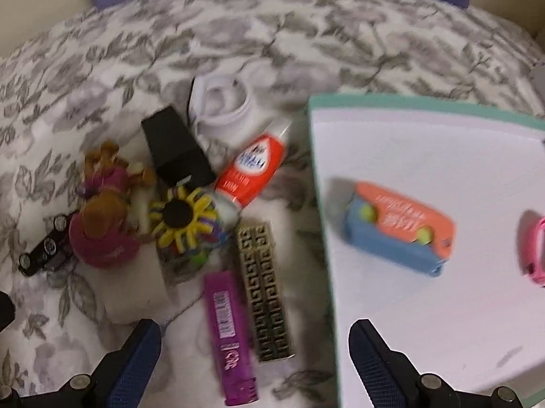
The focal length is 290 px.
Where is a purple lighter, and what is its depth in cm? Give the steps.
Position in the image: (229, 326)
Edge pixels: (212, 341), (248, 335)
Span in the image = sqrt((248 - 212)**2 + (341 - 335)**2) = 36 px
Physical span ~ 2.1 cm
Depth = focal length * physical span / span in the image = 290 * 2.1 / 36 = 16.9 cm
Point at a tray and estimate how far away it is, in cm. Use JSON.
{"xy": [479, 326], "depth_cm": 14.9}
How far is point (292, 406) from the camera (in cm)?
15.5
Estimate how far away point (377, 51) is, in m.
0.216
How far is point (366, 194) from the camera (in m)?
0.158
